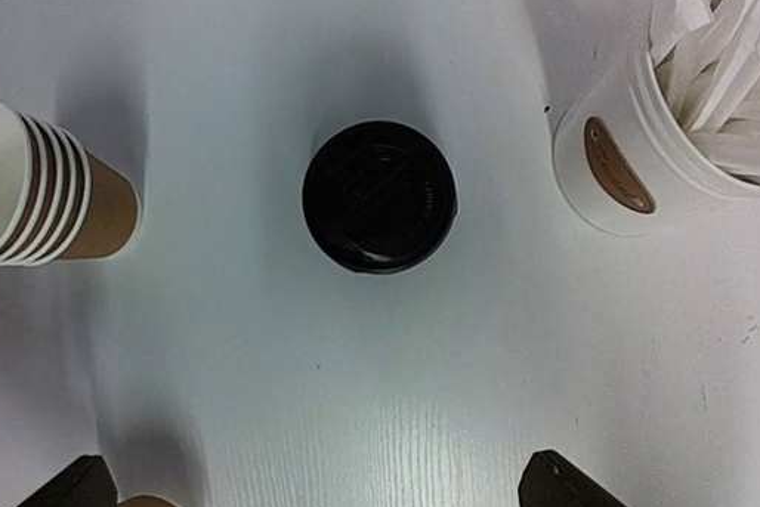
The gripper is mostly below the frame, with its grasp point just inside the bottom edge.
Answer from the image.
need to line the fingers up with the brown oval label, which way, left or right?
right

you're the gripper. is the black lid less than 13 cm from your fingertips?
no

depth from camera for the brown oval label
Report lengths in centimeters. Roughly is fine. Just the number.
23

